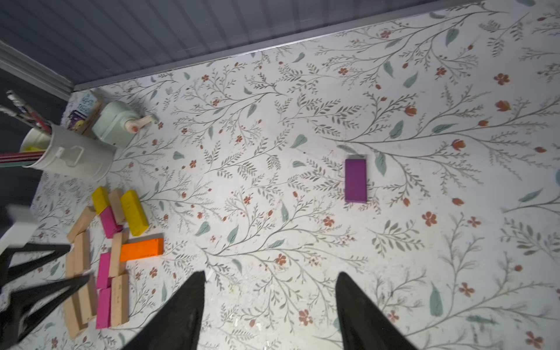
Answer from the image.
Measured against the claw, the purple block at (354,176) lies right.
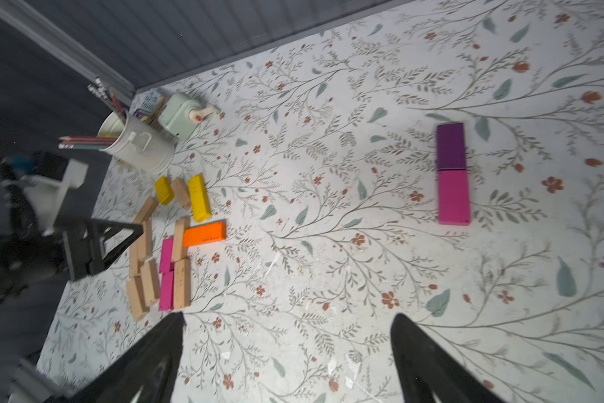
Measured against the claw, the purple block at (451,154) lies right.
